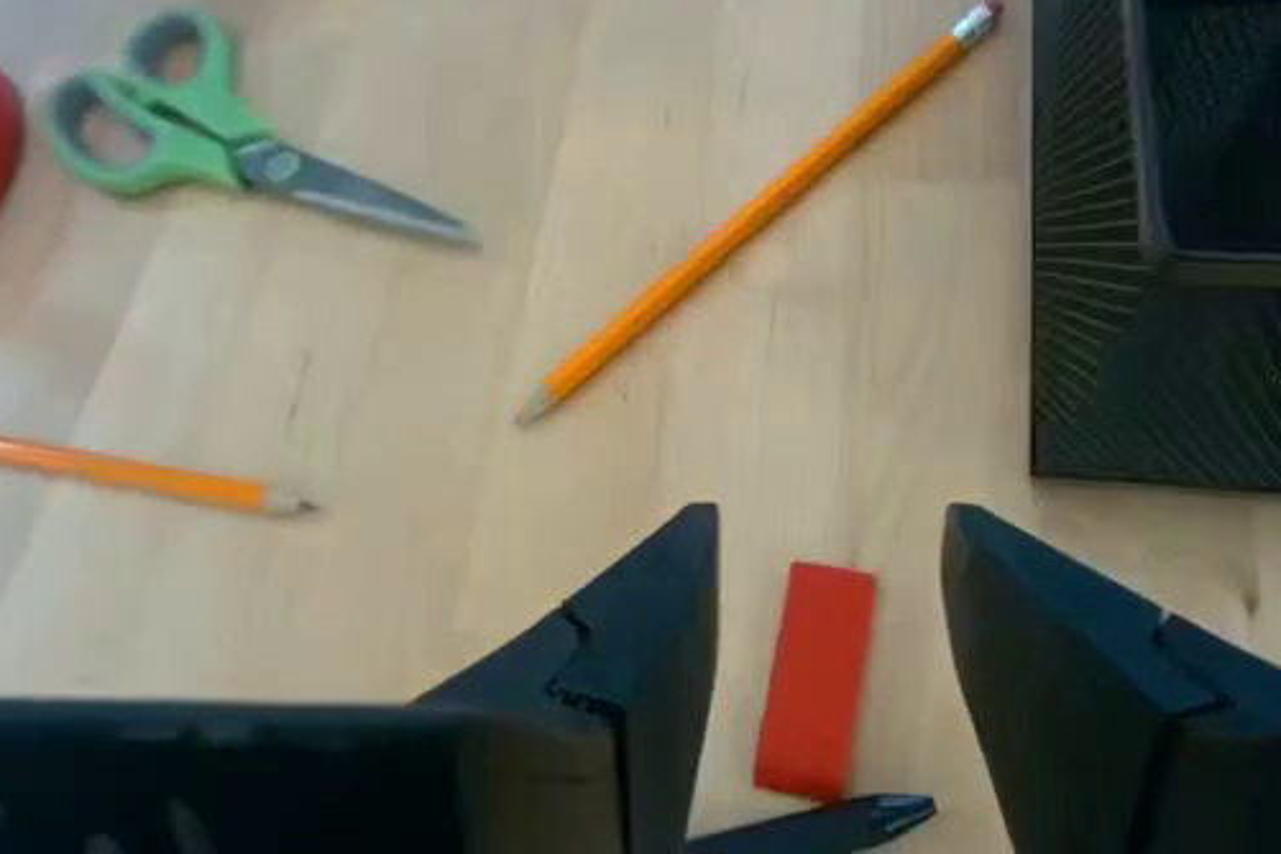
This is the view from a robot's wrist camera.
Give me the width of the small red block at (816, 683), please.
2.0cm.
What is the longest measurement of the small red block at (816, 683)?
5.0cm.
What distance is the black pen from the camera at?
17.6cm.
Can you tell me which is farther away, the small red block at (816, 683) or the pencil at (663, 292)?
The pencil.
